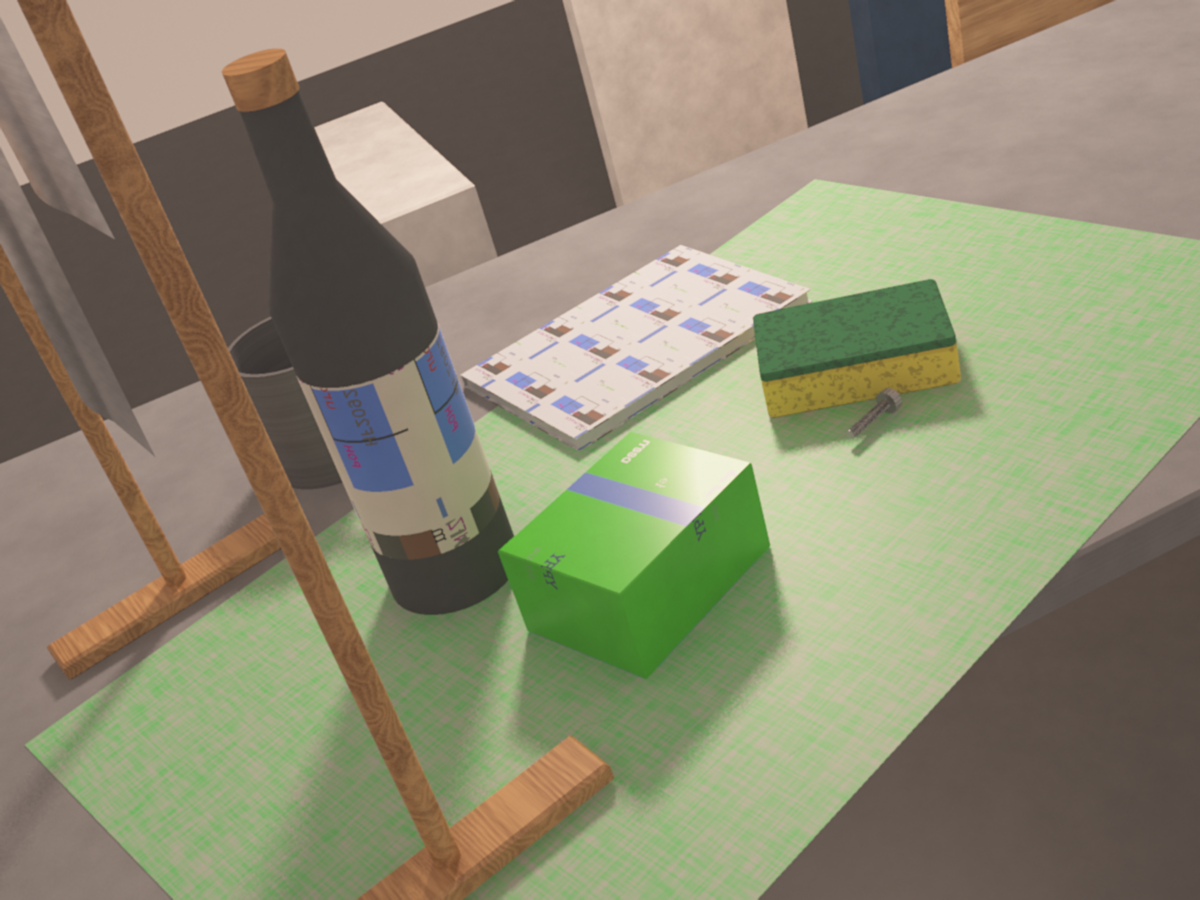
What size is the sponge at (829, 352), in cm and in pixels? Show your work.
Real span ≈ 11.4 cm
Edge pixels: (759, 366), (953, 329)
Span in the image = √((953 - 759)² + (366 - 329)²) = 197 px
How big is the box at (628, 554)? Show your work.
Real span ≈ 12.8 cm
Edge pixels: (550, 639), (721, 455)
Span in the image = √((721 - 550)² + (639 - 455)²) = 251 px
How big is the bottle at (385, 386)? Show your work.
Real span ≈ 30.5 cm
Edge pixels: (243, 57), (479, 602)
Span in the image = √((479 - 243)² + (602 - 57)²) = 594 px
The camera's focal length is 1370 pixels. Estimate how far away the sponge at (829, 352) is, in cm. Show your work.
Distance from the camera = focal length · real span / span in the image = 1370 · 11.4 / 197 = 79.3 cm
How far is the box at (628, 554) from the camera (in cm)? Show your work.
Distance from the camera = focal length · real span / span in the image = 1370 · 12.8 / 251 = 69.9 cm
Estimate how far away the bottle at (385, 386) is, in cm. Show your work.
Distance from the camera = focal length · real span / span in the image = 1370 · 30.5 / 594 = 70.3 cm
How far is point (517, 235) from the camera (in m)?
3.428
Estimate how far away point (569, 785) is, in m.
0.607
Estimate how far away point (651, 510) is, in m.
0.683
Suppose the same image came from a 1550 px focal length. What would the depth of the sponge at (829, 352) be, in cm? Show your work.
Distance from the camera = focal length · real span / span in the image = 1550 · 11.4 / 197 = 89.7 cm
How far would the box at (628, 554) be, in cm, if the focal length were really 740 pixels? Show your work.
Distance from the camera = focal length · real span / span in the image = 740 · 12.8 / 251 = 37.7 cm
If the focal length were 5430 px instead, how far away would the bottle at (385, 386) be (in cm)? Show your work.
Distance from the camera = focal length · real span / span in the image = 5430 · 30.5 / 594 = 278.8 cm
